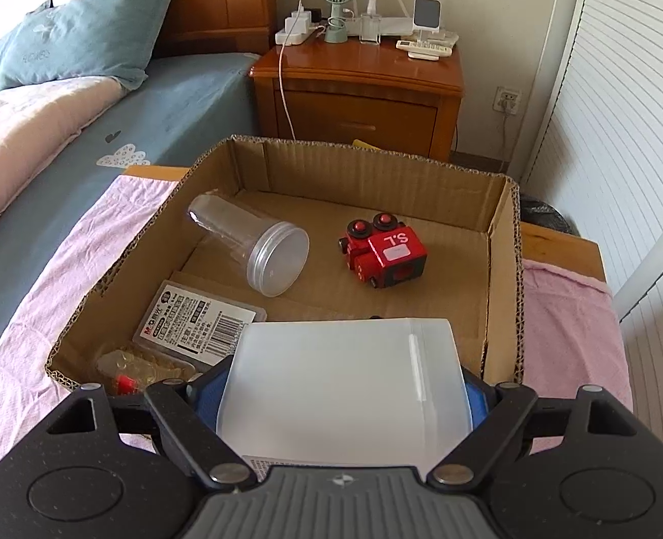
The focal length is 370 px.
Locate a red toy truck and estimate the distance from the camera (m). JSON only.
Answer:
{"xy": [385, 255], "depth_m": 0.265}

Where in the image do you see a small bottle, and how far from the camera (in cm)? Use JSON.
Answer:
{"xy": [136, 369], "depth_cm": 19.6}

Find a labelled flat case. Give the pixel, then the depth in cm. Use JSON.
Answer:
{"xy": [192, 324], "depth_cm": 24.8}

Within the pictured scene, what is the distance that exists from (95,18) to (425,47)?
2.837 ft

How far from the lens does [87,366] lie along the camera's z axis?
8.00 inches

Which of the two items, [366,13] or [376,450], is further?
[366,13]

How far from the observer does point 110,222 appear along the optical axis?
360 mm

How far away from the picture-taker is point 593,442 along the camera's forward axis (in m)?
0.055

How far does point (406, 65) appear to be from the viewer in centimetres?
76.9

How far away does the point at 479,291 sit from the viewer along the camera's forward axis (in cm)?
27.6

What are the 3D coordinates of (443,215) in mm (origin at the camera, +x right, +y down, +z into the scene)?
(98, -47, 319)

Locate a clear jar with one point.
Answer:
(253, 244)

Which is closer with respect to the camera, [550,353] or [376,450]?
[376,450]

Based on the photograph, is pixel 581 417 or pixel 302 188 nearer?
pixel 581 417

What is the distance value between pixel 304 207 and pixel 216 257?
0.092 meters

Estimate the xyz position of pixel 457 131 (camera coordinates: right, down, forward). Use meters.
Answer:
(0.428, -0.475, 1.190)

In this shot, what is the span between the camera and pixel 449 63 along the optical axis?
0.791 meters

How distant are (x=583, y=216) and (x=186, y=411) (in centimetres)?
92.4

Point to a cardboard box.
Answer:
[502, 294]

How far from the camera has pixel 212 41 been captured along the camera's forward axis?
891mm

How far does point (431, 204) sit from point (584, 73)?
83.5cm

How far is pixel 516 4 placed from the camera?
802mm

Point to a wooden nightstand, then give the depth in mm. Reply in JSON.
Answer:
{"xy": [360, 95], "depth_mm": 774}
